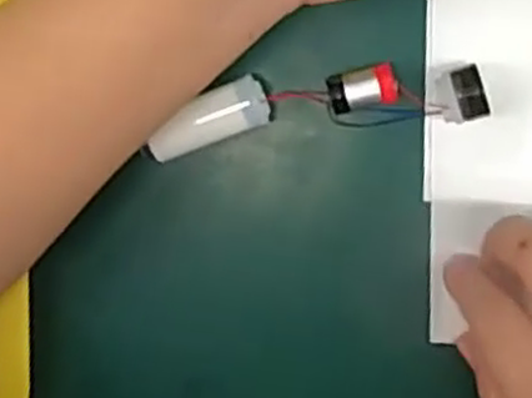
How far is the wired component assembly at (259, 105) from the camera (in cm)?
35.6
